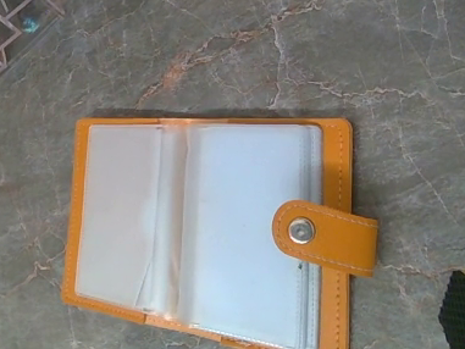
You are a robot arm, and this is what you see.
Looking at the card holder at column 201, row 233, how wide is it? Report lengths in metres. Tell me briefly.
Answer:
About 0.102 metres.
